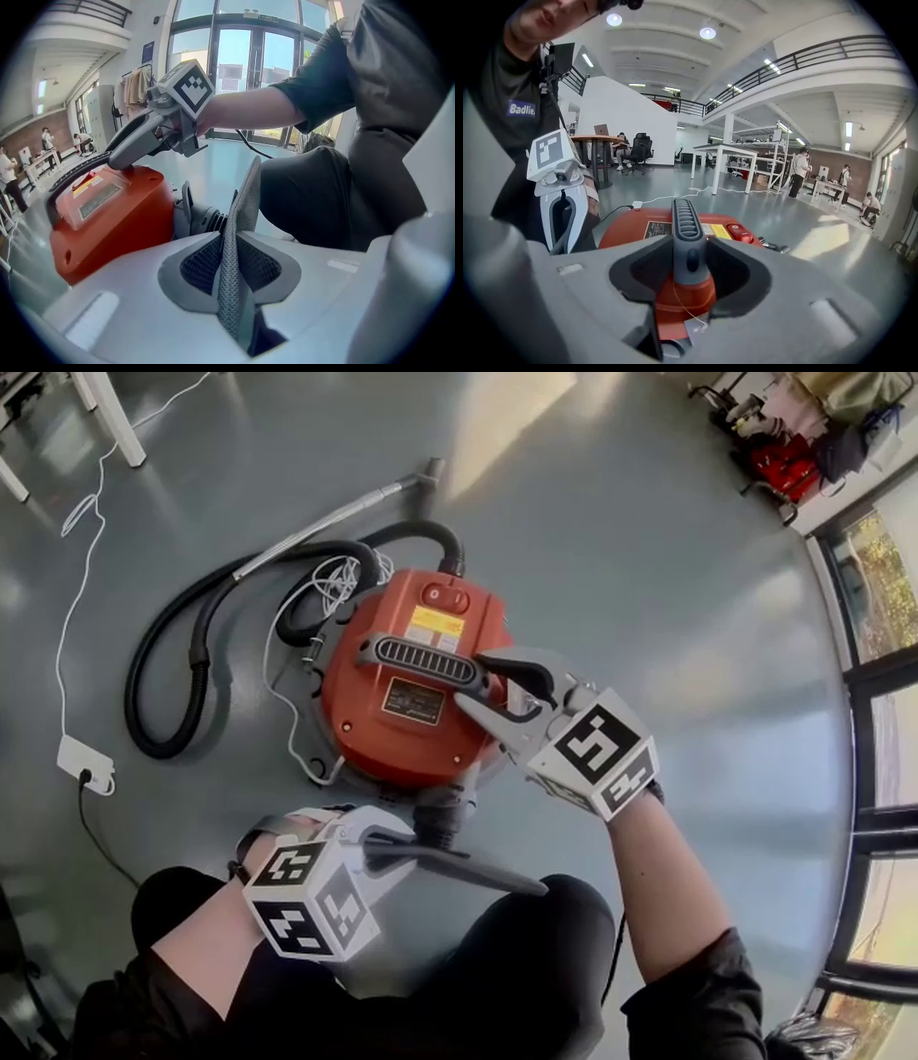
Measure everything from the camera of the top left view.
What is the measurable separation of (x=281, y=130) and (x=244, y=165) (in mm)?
1496

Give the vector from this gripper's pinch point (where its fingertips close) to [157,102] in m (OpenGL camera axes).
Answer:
(-0.114, 0.171, -0.015)

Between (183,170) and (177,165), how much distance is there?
140 mm

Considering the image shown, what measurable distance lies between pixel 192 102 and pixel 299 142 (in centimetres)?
236.1

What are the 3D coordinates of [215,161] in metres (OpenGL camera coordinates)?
(-0.146, 0.232, -1.298)

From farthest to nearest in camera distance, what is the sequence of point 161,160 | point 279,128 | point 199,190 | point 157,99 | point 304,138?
point 279,128, point 304,138, point 161,160, point 199,190, point 157,99

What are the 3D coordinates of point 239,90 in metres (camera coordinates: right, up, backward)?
(0.220, 1.703, -1.668)

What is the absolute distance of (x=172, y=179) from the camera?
904 millimetres

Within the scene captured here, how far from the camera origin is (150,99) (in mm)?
127

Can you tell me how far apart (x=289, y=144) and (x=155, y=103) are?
2.554m

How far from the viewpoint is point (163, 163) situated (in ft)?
3.788

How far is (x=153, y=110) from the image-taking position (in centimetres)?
13.2

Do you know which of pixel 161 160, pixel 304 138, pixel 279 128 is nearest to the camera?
pixel 161 160

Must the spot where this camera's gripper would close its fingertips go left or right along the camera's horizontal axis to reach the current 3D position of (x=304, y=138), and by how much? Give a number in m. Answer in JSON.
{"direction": "right", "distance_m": 1.414}

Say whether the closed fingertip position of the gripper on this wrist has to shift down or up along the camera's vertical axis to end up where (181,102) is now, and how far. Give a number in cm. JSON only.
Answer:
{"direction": "up", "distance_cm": 16.2}

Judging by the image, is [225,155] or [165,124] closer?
[165,124]

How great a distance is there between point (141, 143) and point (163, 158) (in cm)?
134.1

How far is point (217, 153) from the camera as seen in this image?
150.6 cm

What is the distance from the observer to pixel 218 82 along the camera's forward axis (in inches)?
63.92

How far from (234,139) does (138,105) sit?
6.477ft

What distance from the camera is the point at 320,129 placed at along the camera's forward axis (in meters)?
1.800

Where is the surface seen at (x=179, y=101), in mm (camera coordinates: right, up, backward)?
(-67, 109, -122)

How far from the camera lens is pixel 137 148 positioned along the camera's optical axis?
127 millimetres

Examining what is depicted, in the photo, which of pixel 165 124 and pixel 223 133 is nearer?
pixel 165 124

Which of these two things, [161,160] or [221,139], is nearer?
[161,160]

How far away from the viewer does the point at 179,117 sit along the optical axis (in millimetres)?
141

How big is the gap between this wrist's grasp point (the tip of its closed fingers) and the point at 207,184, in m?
0.811
